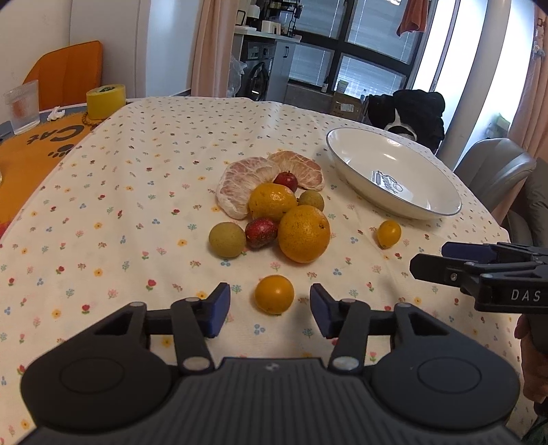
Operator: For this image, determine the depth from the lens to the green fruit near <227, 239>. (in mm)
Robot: about 181 mm
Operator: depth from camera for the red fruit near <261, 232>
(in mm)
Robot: about 191 mm
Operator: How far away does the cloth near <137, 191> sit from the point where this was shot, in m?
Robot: about 0.214 m
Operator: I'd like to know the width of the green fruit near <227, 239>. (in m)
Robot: about 0.028 m
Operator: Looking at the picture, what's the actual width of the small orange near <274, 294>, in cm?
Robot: about 2.5 cm
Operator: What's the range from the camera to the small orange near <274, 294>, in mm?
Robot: about 156 mm
